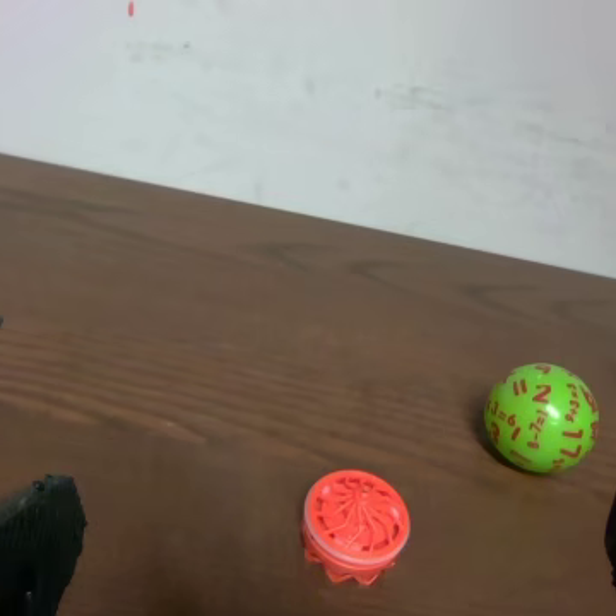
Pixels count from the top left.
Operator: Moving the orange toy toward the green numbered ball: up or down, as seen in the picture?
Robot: up
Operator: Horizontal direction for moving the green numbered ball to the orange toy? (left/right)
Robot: left
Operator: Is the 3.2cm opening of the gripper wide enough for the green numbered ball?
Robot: no
